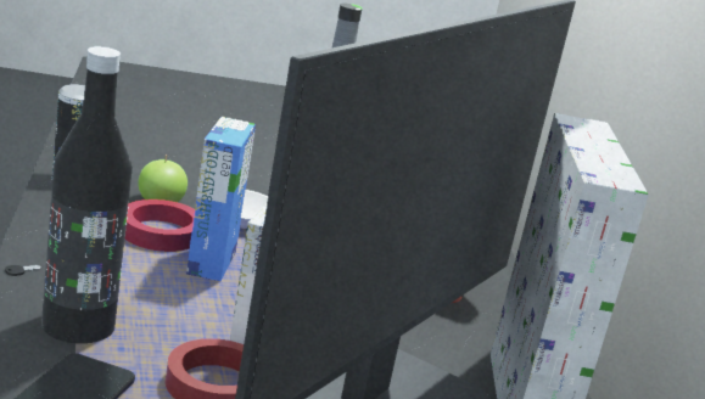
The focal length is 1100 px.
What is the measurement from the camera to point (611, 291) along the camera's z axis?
1.010 m

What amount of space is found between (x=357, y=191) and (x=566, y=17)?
0.401 metres

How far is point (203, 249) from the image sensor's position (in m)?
1.310

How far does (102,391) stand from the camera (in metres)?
1.052

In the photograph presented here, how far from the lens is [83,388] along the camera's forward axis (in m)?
1.050

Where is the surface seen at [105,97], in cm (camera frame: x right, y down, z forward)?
(-23.7, -9.7, 106.5)

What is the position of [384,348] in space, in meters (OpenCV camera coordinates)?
(0.032, 0.149, 1.096)

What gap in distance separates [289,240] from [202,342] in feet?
1.119

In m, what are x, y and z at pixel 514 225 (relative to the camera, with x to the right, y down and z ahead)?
(0.188, 0.030, 1.273)

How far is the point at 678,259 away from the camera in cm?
123.8

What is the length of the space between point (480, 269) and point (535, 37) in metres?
0.269

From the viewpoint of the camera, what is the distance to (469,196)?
3.673ft

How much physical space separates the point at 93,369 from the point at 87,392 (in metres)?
0.042

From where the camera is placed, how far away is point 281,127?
2.567ft

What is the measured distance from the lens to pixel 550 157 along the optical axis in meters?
1.138

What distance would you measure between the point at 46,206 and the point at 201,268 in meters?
0.254

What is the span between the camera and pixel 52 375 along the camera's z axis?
1.062 metres
